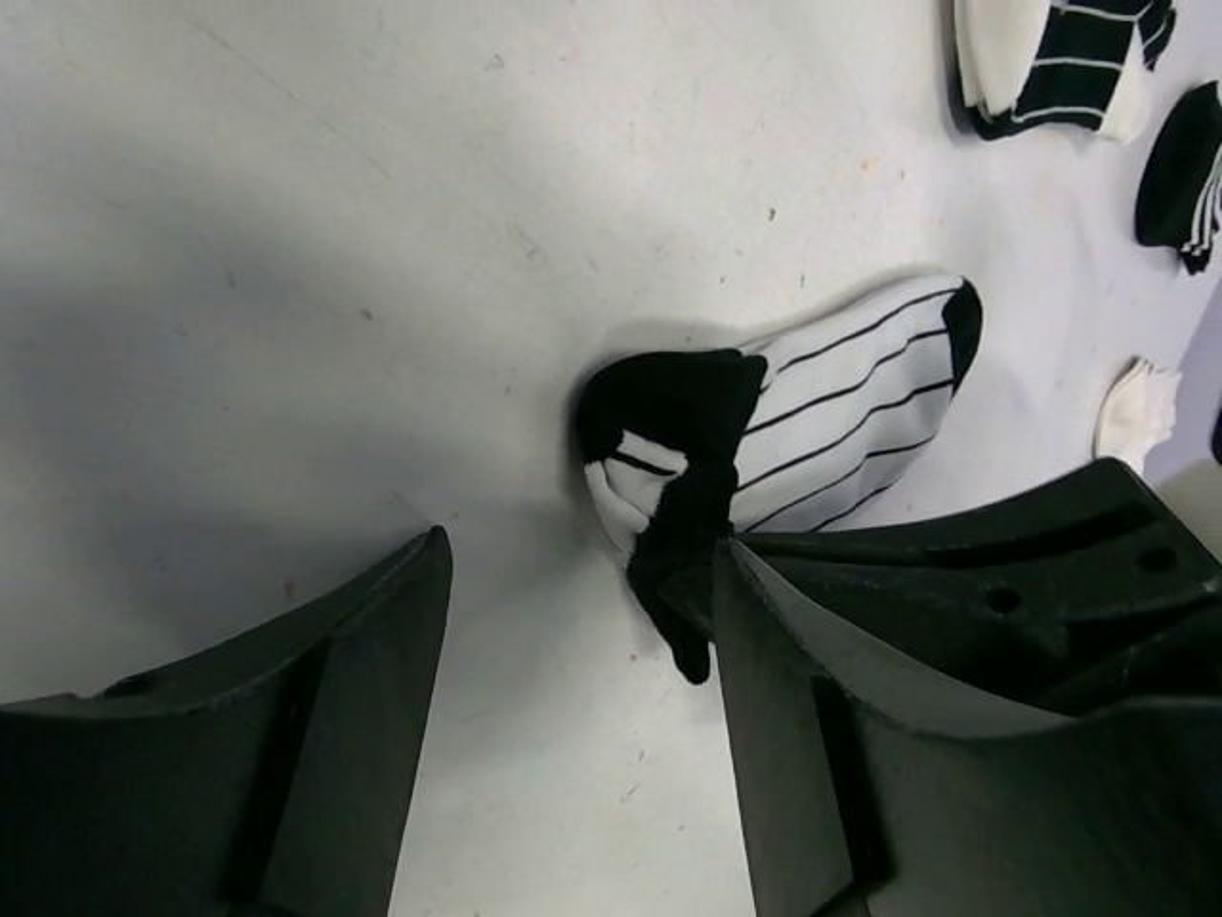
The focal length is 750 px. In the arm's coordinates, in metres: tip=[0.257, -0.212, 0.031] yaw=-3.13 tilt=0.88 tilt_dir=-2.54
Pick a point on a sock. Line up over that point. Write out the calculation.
Sock: at (1180, 182)
Going straight down, the gripper lands at: (510, 513)
Offset right in the picture ≈ 0.441 m
Offset up in the picture ≈ 0.050 m
Picture right, in the arm's axes = (cos(yaw), sin(yaw)) = (cos(-3.13), sin(-3.13)) = (-1.000, -0.012)
Picture up, in the arm's axes = (-sin(yaw), cos(yaw)) = (0.012, -1.000)
Move = offset right * picture right + offset up * picture up = 0.441 * (-1.000, -0.012) + 0.050 * (0.012, -1.000) = (-0.440, -0.055) m
New position = tip + move = (0.257, -0.212) + (-0.440, -0.055) = (-0.183, -0.267) m
Distance to move = sqrt((-0.440)^2 + (-0.055)^2) = 0.443 m
Lined up to begin with (within 0.02 m)? 0.443 >= 0.02, so no
